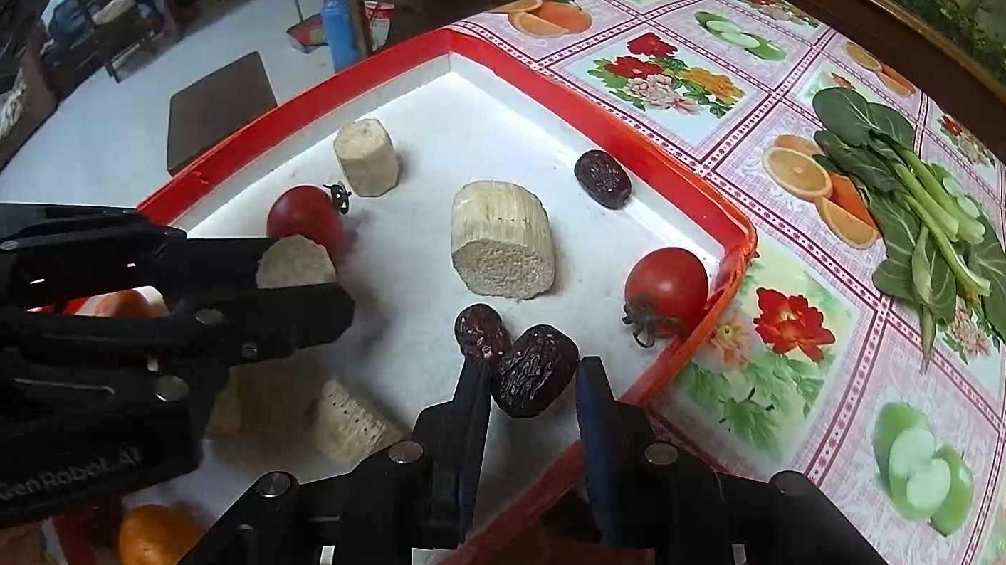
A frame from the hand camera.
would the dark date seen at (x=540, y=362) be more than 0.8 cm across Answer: yep
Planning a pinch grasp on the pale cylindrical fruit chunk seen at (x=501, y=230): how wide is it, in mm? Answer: 34 mm
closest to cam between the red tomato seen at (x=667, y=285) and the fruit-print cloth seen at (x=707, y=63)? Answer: the red tomato
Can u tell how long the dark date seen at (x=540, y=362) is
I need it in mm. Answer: 27 mm
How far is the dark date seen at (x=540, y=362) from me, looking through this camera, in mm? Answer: 114 mm
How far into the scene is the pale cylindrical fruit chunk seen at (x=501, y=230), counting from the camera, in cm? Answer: 14.1 cm
